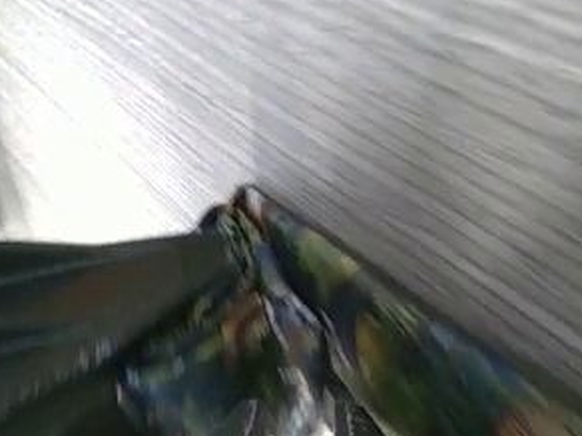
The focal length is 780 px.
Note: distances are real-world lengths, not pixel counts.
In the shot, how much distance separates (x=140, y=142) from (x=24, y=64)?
0.09 metres

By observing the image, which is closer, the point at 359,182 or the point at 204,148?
the point at 359,182

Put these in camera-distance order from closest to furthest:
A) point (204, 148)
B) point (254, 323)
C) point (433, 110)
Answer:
point (433, 110) → point (254, 323) → point (204, 148)

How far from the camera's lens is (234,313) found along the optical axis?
0.16 meters

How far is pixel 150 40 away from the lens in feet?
0.63

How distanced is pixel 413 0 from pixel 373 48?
1.3cm

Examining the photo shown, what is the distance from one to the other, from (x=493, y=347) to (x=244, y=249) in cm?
6.6

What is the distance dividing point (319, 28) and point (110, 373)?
0.07 m

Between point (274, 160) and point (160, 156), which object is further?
point (160, 156)

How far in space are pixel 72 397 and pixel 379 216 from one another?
6.4 cm

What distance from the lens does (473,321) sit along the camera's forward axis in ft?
0.41

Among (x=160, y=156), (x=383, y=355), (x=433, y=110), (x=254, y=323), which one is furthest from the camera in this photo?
(x=160, y=156)

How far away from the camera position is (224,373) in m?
0.15

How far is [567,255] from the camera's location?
0.335ft

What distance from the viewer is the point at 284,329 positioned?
158 millimetres

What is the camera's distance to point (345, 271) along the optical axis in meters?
0.15

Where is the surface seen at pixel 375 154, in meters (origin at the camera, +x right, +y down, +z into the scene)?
(0.014, -0.010, 0.131)

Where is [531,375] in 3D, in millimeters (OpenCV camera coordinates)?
(37, 24, 117)

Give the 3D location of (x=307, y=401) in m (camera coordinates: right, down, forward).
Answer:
(0.003, 0.037, 0.156)

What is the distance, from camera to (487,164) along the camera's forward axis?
109 millimetres

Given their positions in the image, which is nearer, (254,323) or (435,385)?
(435,385)

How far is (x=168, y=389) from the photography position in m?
0.15

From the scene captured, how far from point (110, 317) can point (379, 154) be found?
2.46 inches
